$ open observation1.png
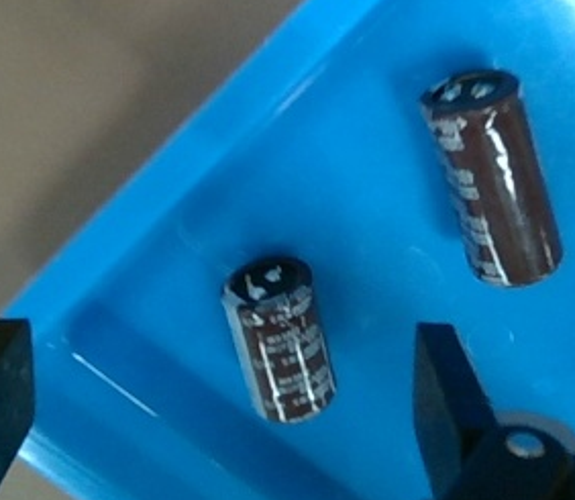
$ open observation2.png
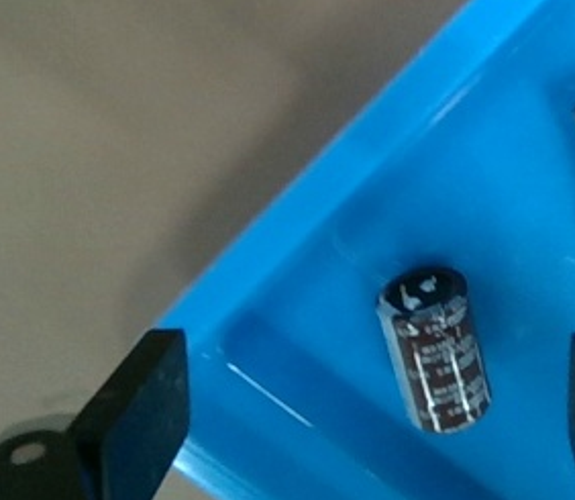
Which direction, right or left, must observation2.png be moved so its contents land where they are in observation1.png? left
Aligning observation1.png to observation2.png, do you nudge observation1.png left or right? right
